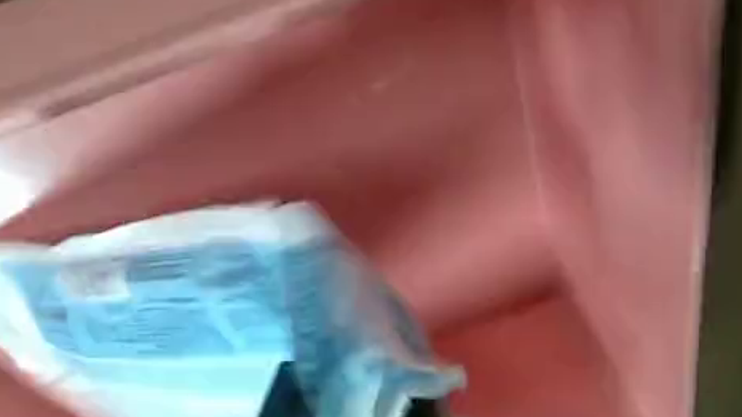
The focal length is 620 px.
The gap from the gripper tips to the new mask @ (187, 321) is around 67 millimetres.
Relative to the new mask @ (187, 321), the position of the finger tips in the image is lower.
